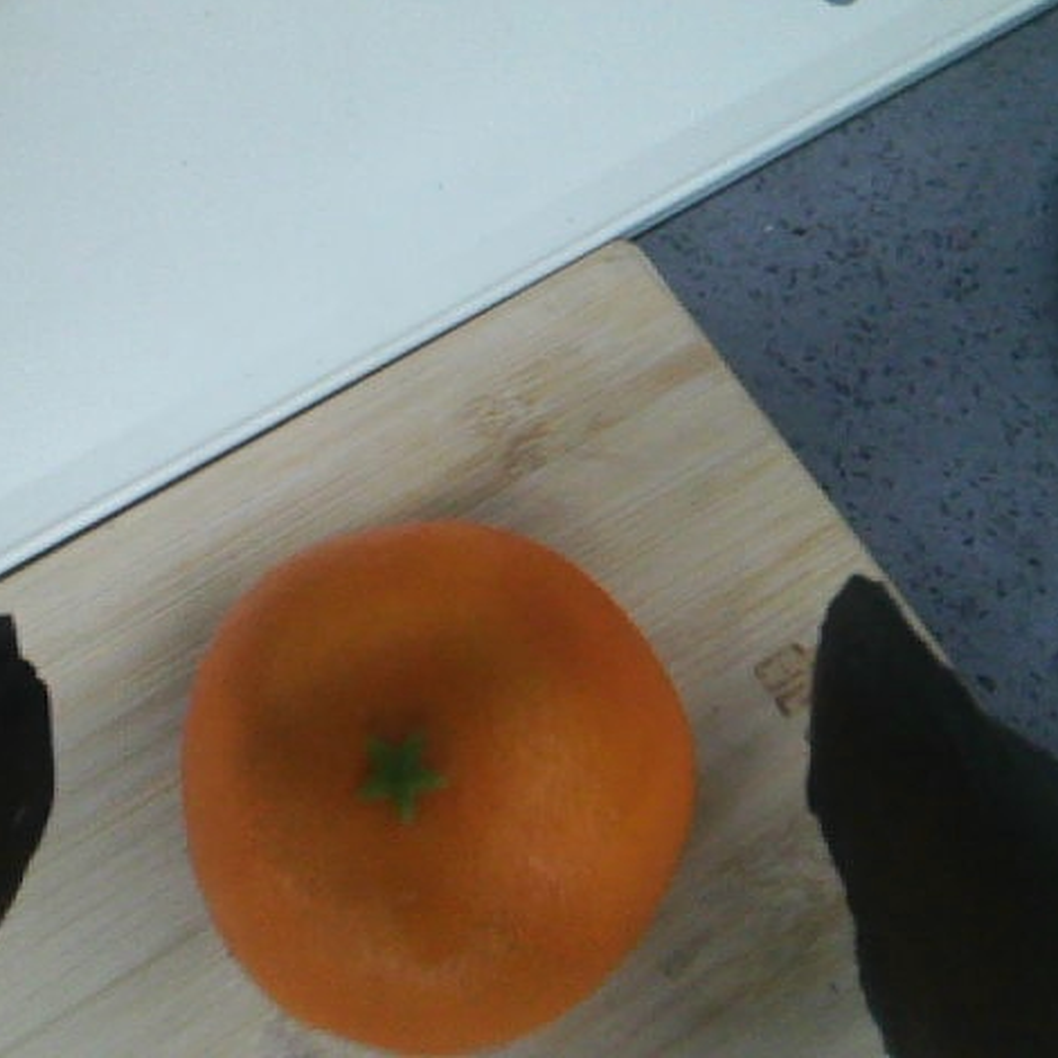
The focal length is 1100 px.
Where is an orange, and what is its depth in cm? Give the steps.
Position in the image: (440, 764)
Edge pixels: (185, 818), (695, 755)
Size in pixels = sqrt((695 - 185)^2 + (818 - 755)^2) = 514 px
True size: about 7.2 cm
Distance = focal length * true size / size in pixels = 1100 * 7.2 / 514 = 15.4 cm
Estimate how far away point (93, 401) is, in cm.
23.5
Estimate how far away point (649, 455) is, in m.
0.21
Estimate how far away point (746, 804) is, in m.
0.19
